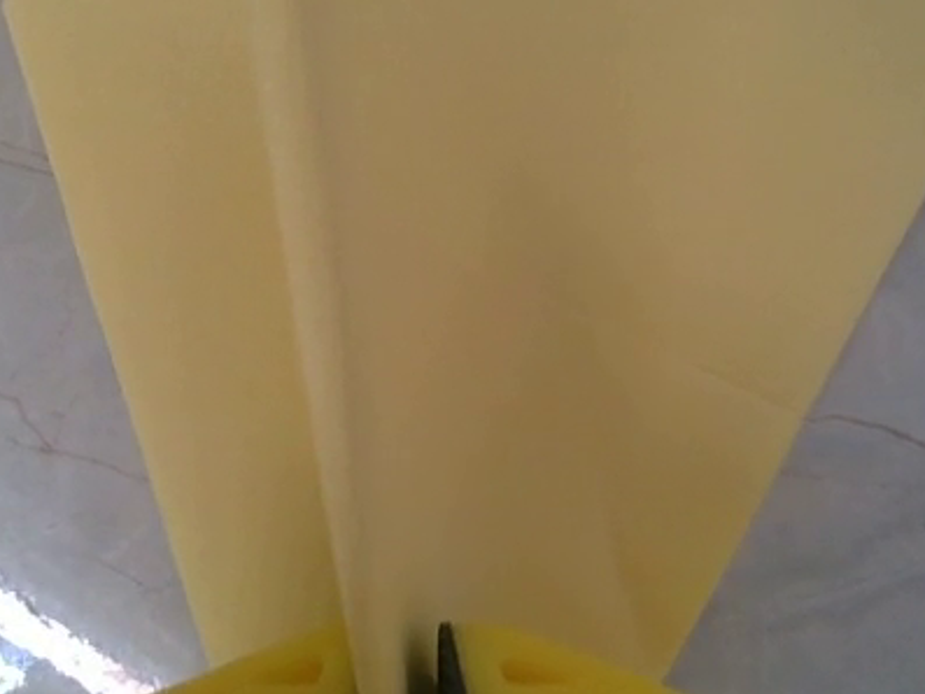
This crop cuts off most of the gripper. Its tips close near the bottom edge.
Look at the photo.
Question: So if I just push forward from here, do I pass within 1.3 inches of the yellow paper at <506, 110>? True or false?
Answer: False

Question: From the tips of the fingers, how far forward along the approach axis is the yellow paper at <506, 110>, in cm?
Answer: It's 2.6 centimeters.

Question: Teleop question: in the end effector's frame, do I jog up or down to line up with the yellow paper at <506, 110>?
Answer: Move the gripper up.

